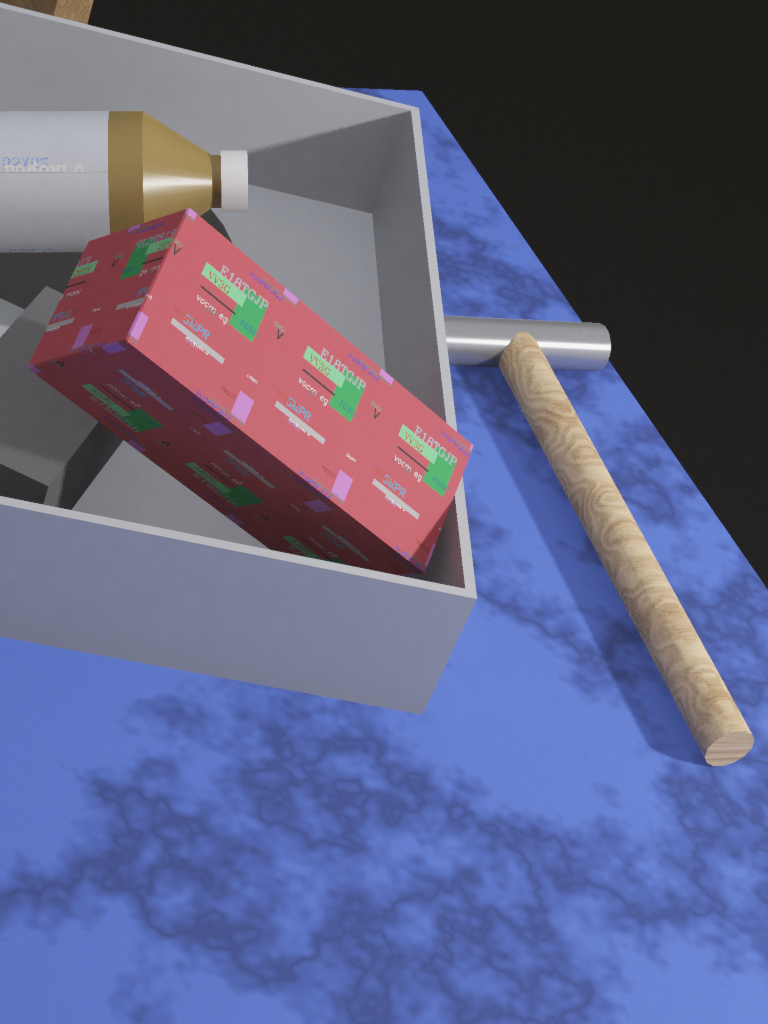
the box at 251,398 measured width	4 inches
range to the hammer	46 inches
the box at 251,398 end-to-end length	8 inches
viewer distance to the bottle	43 inches
